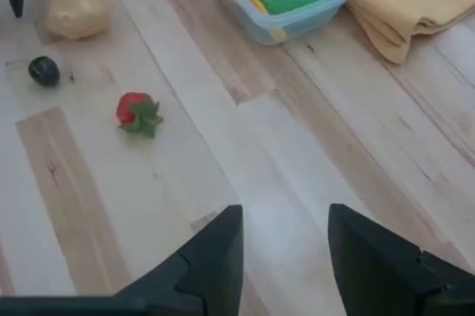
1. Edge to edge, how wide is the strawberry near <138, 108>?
To fit around the strawberry near <138, 108>, the fingers should spread 1.4 inches.
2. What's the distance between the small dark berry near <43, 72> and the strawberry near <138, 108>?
The straight-line distance between the small dark berry near <43, 72> and the strawberry near <138, 108> is 3.9 inches.
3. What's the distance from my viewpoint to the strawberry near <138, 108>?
The estimated depth of the strawberry near <138, 108> from the camera is 11.8 inches.
